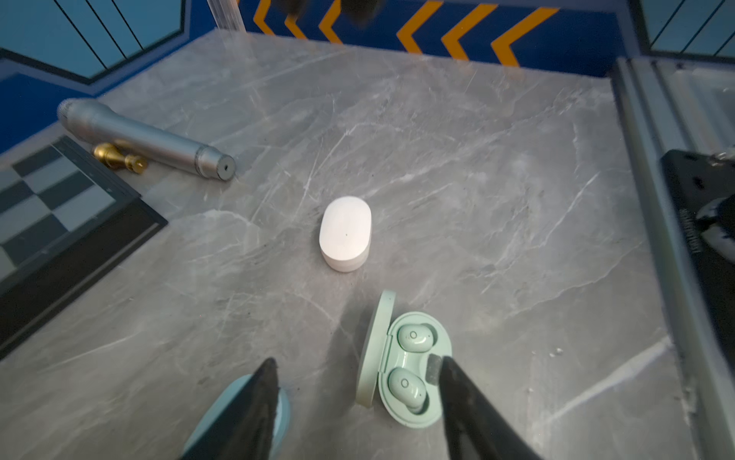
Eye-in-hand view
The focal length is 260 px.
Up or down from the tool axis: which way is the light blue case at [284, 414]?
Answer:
down
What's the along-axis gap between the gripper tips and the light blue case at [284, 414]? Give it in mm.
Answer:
27 millimeters
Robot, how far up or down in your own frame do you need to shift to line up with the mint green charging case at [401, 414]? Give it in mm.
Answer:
64 millimeters down
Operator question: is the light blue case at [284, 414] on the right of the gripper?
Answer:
no
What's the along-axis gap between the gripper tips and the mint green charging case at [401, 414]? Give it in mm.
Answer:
22 millimeters
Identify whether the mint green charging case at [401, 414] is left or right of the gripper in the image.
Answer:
right
